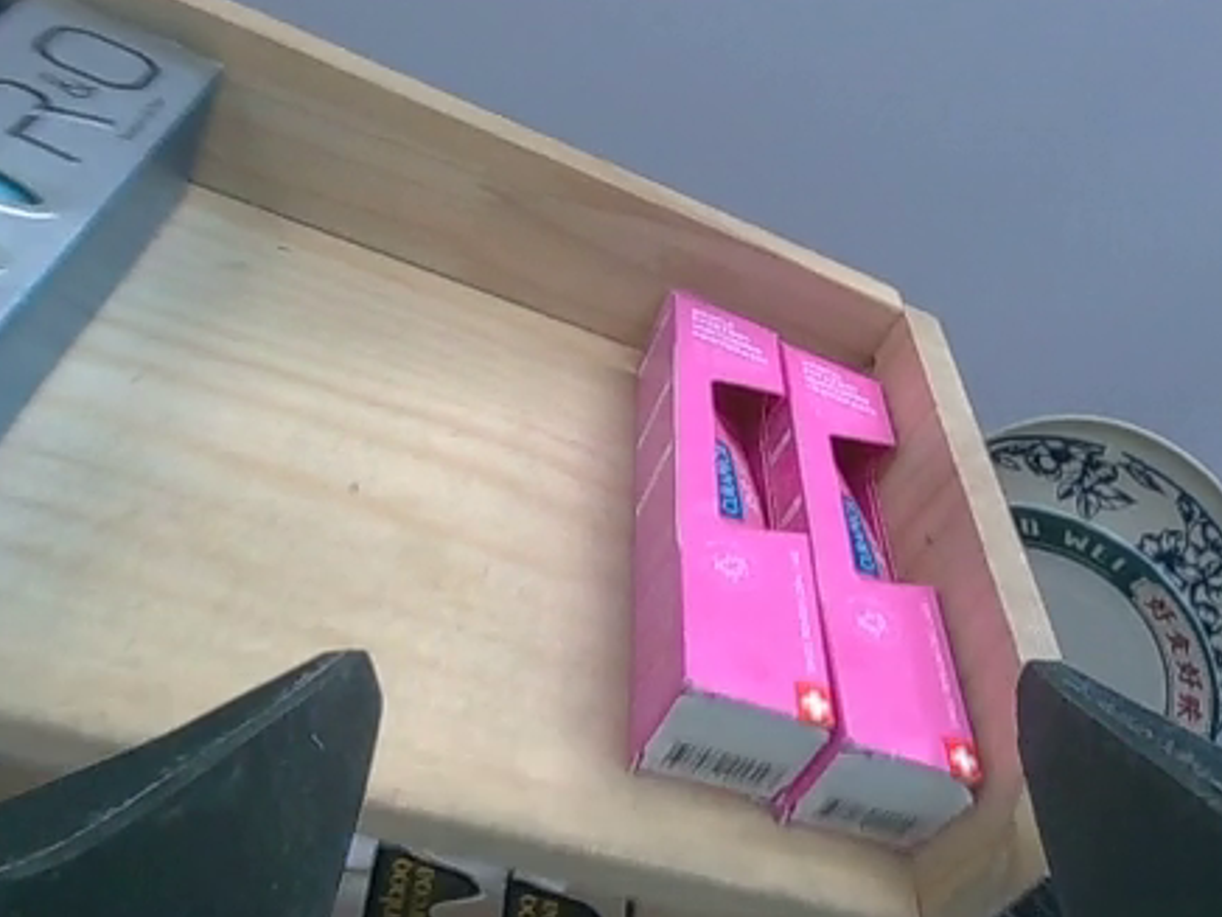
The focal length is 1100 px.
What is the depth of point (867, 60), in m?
0.62
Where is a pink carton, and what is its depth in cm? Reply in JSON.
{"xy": [730, 646], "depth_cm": 23.8}
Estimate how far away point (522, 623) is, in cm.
26.1
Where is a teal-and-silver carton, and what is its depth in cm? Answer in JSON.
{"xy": [1, 189], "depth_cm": 22.2}
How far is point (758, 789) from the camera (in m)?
0.25
